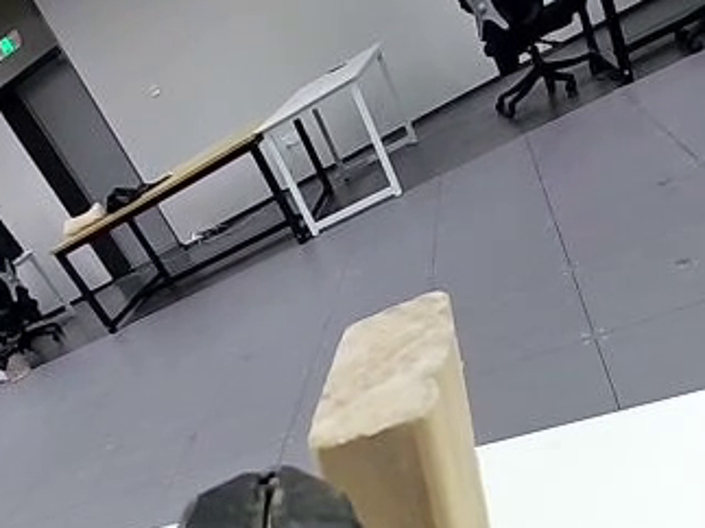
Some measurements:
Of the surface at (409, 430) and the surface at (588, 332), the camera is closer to the surface at (409, 430).
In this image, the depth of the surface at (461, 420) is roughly 0.110 metres.
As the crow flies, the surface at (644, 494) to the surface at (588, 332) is 1.340 metres.
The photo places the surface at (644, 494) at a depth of 0.347 metres.
